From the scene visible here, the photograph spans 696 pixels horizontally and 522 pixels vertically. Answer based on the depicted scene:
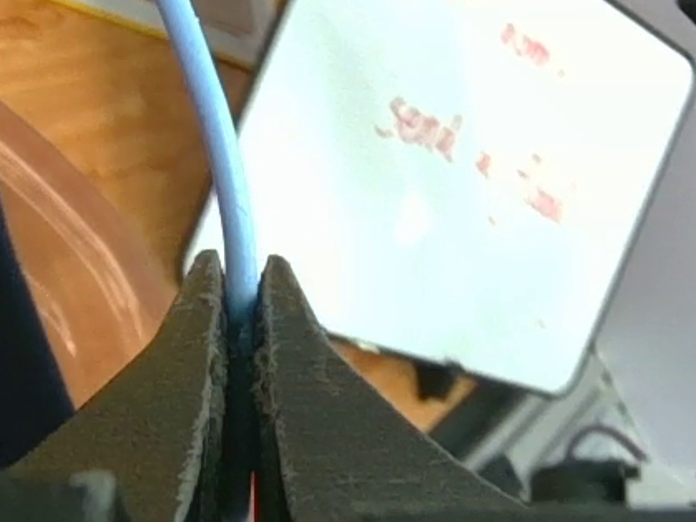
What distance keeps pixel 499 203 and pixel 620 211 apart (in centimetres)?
14.5

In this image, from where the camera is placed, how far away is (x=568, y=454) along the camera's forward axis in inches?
37.26

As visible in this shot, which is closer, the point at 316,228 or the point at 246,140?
the point at 246,140

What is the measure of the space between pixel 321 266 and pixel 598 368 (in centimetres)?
42.5

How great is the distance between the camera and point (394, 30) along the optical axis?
677 millimetres

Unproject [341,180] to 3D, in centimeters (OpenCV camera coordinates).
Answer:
(-0.6, -5.2, 68.7)

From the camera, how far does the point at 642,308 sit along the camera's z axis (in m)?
1.00

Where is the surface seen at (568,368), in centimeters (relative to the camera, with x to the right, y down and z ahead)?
(17.6, 8.4, 91.0)

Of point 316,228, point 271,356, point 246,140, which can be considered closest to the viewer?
point 271,356

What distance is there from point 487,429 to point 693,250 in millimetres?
249

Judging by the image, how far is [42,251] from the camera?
0.51m

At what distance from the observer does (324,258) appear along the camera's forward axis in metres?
0.70

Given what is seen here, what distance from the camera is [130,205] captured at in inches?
26.05

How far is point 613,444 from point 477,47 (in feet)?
1.44

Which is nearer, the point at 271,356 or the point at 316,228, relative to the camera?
the point at 271,356

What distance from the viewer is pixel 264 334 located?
0.11 m

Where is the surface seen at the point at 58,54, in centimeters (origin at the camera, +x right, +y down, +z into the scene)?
(-18.2, -12.9, 65.4)

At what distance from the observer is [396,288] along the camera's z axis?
2.458ft

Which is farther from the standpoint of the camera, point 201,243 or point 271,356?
point 201,243

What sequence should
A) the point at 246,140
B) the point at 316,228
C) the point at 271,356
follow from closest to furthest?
the point at 271,356 → the point at 246,140 → the point at 316,228

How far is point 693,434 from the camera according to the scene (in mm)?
1021

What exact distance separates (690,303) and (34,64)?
2.011 ft
